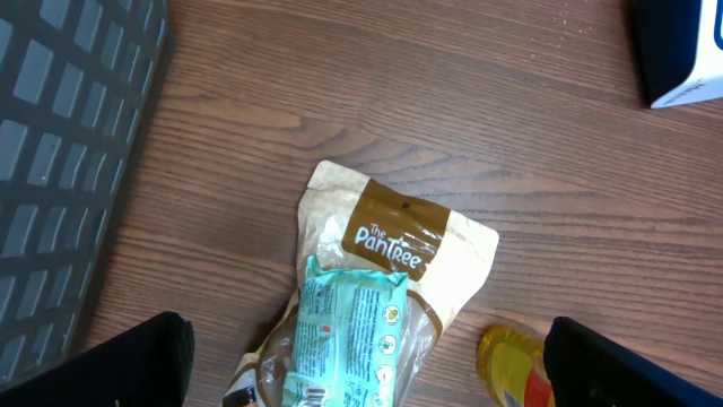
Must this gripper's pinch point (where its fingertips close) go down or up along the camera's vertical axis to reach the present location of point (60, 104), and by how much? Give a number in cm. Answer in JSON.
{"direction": "up", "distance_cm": 8.3}

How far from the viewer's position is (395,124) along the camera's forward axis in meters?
0.31

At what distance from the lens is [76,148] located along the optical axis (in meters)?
0.20

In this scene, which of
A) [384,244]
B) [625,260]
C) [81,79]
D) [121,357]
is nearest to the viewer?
[121,357]

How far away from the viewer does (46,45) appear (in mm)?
161

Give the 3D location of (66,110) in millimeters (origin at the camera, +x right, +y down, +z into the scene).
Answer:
(-150, -48, 183)

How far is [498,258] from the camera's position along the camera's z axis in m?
0.31

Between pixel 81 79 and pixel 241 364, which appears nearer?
pixel 81 79

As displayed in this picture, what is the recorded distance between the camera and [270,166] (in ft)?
1.00

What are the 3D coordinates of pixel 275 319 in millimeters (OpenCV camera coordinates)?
(-71, 93, 297)

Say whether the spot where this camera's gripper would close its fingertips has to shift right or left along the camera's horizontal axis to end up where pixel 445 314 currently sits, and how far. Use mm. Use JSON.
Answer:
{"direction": "right", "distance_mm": 64}

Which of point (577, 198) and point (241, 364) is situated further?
point (577, 198)

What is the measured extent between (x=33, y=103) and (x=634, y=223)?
424 millimetres

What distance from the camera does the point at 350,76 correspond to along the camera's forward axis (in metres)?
0.31

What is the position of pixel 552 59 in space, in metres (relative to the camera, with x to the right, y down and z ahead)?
(0.171, -0.131, 0.327)

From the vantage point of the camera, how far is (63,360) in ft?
0.80

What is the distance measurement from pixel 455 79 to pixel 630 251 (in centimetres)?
21.6

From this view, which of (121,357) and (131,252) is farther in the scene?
(131,252)

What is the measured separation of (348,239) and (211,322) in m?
0.13

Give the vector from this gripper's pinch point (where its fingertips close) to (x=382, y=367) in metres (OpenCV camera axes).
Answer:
(0.013, 0.072, 0.142)

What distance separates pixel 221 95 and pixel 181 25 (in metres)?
0.07

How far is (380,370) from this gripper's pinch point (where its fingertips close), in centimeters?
16.1

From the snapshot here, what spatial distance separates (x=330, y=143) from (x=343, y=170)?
1.18 inches

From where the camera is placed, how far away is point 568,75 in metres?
0.33

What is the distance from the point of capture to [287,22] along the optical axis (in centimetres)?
31.4

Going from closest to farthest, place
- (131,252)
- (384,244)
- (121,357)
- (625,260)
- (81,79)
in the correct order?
(121,357), (81,79), (384,244), (131,252), (625,260)
